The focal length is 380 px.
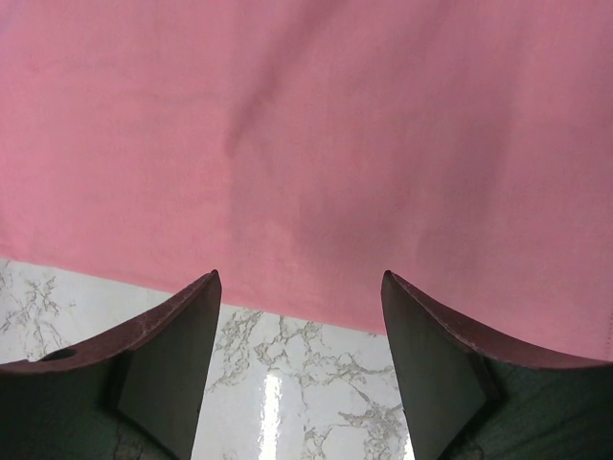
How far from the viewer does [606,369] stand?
4.1 centimetres

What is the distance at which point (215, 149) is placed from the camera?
0.194m

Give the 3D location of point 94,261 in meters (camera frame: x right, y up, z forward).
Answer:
(-0.135, -0.019, 0.238)

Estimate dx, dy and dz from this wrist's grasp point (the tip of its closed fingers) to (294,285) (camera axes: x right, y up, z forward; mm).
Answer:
(-3, -8, 51)

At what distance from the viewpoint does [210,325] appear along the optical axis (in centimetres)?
13.3

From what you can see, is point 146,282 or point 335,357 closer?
point 335,357

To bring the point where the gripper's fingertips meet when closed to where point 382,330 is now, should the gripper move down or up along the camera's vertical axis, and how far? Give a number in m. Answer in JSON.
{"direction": "down", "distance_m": 0.030}

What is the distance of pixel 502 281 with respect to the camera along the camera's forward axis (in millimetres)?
167

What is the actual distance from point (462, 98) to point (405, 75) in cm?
2.5

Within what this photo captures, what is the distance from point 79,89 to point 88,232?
0.279 ft

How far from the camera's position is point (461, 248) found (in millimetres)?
169

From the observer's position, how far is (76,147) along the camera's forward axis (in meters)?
0.221

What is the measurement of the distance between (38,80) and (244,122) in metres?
0.134

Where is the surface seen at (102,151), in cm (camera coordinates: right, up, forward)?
(-11.7, 4.6, 21.6)

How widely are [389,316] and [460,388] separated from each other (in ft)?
0.205

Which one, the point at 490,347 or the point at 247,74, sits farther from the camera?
the point at 247,74

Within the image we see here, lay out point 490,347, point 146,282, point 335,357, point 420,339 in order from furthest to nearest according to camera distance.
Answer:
point 146,282
point 335,357
point 420,339
point 490,347

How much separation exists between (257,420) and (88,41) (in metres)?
0.238

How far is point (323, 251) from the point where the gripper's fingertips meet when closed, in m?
0.044

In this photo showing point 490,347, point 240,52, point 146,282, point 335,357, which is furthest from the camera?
point 146,282

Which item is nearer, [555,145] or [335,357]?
[555,145]

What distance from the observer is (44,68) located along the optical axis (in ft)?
0.699

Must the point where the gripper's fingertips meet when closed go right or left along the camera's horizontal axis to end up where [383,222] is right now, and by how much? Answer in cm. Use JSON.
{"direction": "right", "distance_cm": 3.9}

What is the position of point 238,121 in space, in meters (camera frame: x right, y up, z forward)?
(-0.033, 0.055, 0.186)

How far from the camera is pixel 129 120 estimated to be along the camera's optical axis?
0.205 meters

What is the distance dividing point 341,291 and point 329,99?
3.70 inches

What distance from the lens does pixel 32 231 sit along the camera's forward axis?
0.817 feet
